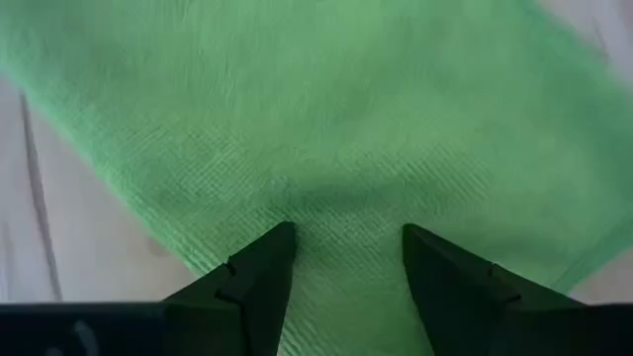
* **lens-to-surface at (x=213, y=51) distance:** 4 inches
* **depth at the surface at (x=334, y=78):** 4 inches
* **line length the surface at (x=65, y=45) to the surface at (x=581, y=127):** 7 inches
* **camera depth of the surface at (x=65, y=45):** 4 inches
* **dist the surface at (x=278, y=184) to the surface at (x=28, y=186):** 3 inches
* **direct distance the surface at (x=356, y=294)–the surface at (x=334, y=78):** 3 inches
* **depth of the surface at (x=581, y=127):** 4 inches
